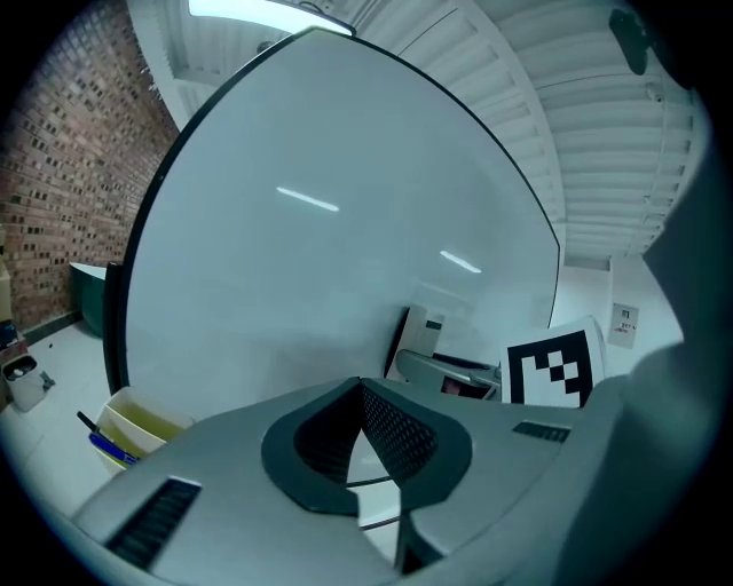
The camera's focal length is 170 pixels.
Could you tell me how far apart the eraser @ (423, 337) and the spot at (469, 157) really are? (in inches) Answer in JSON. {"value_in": 14.1}
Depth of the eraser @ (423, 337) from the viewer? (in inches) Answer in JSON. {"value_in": 8.5}
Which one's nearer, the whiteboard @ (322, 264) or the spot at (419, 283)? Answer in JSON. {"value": "whiteboard @ (322, 264)"}
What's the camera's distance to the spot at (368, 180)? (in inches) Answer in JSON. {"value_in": 8.6}
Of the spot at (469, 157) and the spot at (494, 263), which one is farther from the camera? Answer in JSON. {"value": "spot at (494, 263)"}
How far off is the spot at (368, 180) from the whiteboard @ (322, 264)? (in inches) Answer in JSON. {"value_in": 5.3}
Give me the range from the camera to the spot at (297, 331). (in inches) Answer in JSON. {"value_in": 8.4}
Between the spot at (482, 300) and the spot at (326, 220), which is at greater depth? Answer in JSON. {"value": "spot at (482, 300)"}
